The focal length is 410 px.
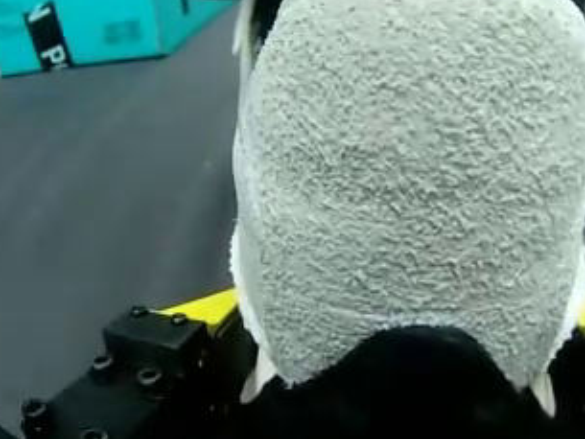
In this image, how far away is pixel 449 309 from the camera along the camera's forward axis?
60 millimetres

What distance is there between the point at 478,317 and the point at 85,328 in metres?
0.149

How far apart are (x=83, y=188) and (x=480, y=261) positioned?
8.75 inches

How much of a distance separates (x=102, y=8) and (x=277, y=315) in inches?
15.20

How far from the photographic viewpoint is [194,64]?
340 mm

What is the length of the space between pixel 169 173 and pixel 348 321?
177 mm

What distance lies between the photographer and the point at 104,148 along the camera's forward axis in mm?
246

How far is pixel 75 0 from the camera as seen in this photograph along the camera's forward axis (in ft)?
1.078

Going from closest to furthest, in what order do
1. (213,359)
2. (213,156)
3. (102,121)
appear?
(213,359) → (213,156) → (102,121)

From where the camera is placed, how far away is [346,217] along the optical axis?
2.36 inches

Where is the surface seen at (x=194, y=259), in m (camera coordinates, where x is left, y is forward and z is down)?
(0.042, 0.170, 0.018)

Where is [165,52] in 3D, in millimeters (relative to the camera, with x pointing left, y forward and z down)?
(132, 361, -153)

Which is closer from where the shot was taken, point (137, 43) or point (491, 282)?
point (491, 282)

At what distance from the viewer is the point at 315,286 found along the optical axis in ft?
0.215

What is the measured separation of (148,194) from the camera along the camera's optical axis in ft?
0.676

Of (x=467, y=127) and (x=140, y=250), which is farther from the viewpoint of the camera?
(x=140, y=250)

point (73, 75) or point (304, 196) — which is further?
point (73, 75)

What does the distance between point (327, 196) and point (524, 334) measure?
41 millimetres

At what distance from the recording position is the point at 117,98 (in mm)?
304

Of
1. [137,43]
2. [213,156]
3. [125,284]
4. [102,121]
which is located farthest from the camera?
[137,43]

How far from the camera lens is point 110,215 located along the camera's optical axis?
19.7cm

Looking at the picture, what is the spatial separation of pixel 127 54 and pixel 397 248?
0.391 meters

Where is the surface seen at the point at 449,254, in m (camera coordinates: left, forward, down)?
(-0.023, 0.057, 0.006)
